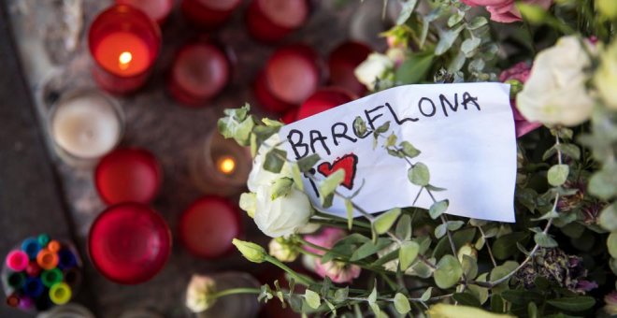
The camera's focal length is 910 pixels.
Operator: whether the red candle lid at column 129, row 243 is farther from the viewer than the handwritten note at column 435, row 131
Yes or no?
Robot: yes
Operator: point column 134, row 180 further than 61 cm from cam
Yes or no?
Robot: yes
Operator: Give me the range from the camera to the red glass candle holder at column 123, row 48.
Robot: about 85.7 cm
